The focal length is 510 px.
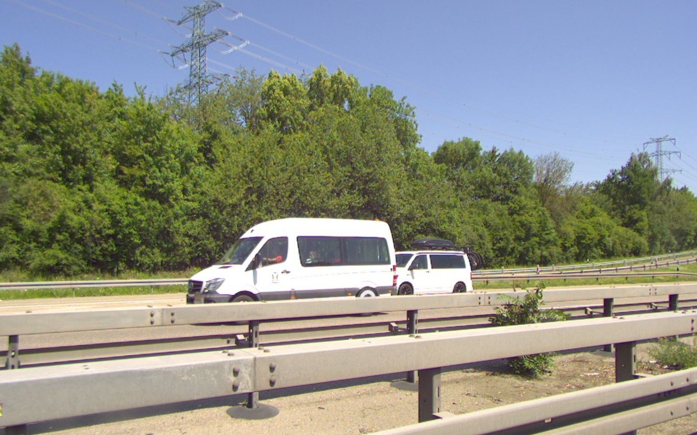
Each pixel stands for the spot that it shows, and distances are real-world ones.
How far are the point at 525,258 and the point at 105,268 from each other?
49.5 m

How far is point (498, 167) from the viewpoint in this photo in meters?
64.3

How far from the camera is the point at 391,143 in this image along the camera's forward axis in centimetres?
4631

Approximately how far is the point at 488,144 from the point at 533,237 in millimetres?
12442

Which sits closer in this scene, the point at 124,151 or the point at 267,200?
the point at 124,151

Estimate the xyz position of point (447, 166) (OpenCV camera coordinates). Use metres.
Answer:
(11.59, -5.77, 62.06)

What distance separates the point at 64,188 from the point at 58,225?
7.93 feet

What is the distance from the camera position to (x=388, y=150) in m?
45.0

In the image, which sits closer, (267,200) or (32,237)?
(32,237)

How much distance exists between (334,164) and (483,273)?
63.9 ft

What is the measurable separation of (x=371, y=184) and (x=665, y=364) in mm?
34580

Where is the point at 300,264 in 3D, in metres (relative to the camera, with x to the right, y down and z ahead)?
(-1.27, 1.20, 13.19)

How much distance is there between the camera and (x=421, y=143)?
58083 millimetres

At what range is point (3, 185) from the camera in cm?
2604

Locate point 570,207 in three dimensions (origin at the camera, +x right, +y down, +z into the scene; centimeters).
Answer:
(3137, -120, 7606)

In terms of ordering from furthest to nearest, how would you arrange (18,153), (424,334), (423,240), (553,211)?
(553,211), (18,153), (423,240), (424,334)

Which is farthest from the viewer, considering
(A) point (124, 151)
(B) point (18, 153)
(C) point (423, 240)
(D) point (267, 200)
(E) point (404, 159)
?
(E) point (404, 159)

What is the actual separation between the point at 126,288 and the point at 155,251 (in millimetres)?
5321

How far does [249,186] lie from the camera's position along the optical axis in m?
37.9

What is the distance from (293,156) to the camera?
122 ft

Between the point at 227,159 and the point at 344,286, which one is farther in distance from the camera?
the point at 227,159

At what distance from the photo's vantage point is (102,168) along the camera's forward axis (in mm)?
30404

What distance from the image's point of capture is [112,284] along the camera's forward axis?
2597 cm
